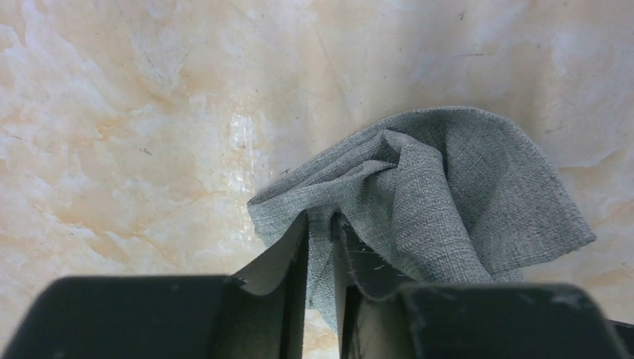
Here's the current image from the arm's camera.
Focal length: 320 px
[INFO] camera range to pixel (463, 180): 0.134 m
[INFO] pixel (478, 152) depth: 0.130 m
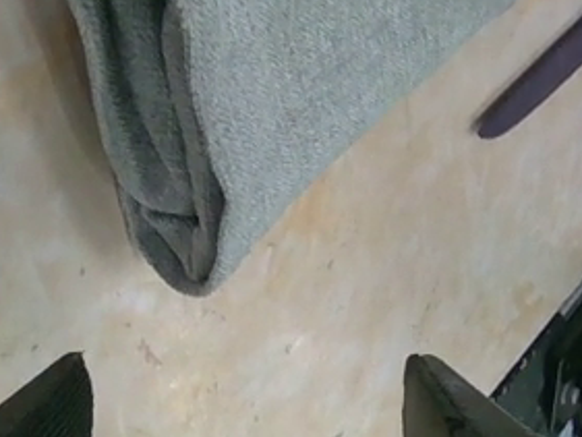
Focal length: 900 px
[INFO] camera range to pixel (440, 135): 0.311 m
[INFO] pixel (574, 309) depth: 0.522 m
